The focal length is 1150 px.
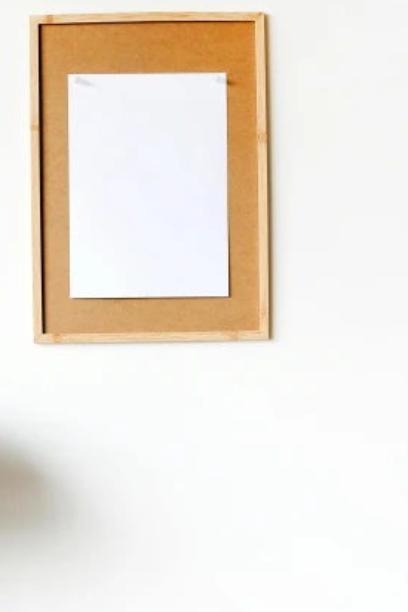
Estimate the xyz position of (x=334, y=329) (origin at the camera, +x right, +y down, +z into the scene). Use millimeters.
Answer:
(186, 34, 1655)

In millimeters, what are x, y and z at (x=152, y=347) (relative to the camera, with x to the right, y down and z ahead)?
(-74, 59, 1639)

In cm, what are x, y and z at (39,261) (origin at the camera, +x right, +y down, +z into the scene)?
(-23, -6, 162)

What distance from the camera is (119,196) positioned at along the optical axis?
64.4 inches

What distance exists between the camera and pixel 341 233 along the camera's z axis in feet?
5.44

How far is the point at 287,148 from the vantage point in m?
1.65

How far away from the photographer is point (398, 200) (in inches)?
65.5

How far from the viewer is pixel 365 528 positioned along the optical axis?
5.41ft

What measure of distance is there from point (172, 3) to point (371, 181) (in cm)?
38

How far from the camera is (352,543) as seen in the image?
165 centimetres

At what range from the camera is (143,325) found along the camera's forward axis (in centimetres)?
163

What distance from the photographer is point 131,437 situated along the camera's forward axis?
1.64 m

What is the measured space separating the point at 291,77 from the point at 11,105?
16.0 inches

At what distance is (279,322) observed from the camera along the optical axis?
165 centimetres

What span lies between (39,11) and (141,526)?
0.76m

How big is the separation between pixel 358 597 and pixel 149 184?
659 millimetres

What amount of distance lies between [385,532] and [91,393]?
46cm

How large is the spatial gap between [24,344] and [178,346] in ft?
0.73
